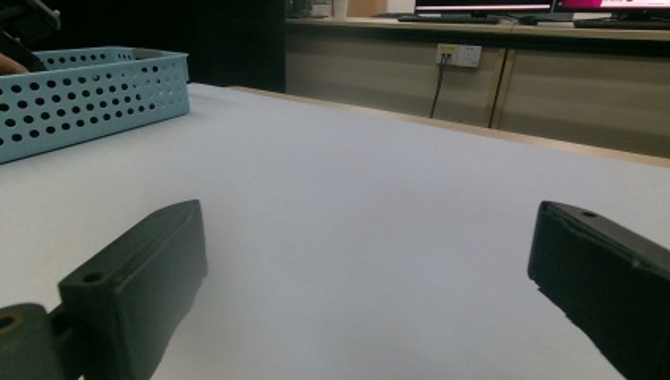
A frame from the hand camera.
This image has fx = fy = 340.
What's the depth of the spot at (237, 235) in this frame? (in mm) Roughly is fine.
244 mm
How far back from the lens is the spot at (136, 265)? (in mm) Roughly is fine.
63 mm
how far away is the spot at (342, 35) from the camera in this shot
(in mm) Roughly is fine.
1568 mm
